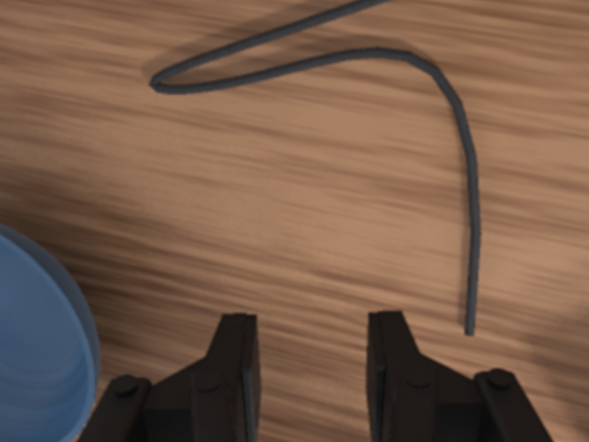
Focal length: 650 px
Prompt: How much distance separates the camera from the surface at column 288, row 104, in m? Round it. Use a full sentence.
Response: Along the camera's viewing axis, the surface at column 288, row 104 is 0.23 metres out.

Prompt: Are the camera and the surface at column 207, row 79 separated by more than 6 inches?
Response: Yes.

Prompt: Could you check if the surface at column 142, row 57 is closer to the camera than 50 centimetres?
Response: Yes.

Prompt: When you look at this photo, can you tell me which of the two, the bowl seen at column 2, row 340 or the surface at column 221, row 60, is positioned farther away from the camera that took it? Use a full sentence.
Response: In this photo, of the bowl seen at column 2, row 340 and the surface at column 221, row 60, the more distant one is the bowl seen at column 2, row 340.

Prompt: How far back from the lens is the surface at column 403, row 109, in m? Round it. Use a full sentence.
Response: The surface at column 403, row 109 sits 0.22 metres from the camera.

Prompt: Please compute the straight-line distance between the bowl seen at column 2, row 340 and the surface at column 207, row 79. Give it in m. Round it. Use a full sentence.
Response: The bowl seen at column 2, row 340 and the surface at column 207, row 79 sit about 0.17 metres from each other.

